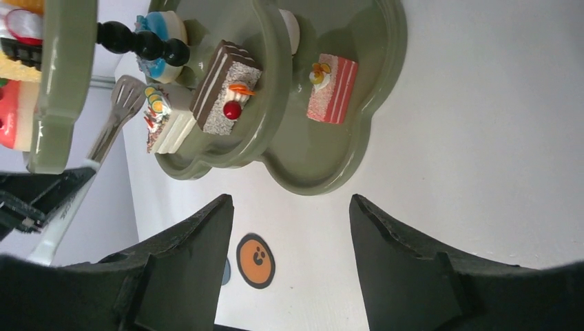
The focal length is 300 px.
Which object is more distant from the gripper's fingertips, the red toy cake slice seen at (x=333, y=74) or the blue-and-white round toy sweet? blue-and-white round toy sweet
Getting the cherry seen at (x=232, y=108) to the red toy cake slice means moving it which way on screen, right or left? right
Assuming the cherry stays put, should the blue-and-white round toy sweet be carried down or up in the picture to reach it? down
